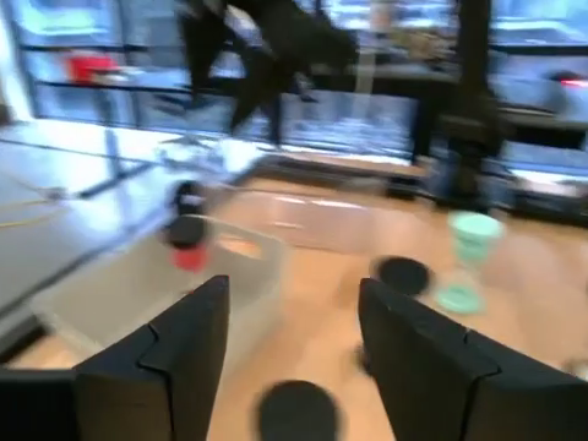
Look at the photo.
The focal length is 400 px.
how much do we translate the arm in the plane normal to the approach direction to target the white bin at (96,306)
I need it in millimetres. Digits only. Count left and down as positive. 160, 142
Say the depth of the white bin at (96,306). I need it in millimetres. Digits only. 367
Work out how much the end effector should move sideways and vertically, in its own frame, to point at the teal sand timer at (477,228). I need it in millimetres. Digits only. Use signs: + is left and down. -201, 77
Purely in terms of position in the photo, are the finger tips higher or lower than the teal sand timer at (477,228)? lower
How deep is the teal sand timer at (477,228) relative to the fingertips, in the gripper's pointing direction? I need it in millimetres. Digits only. 258
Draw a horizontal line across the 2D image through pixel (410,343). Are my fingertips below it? no
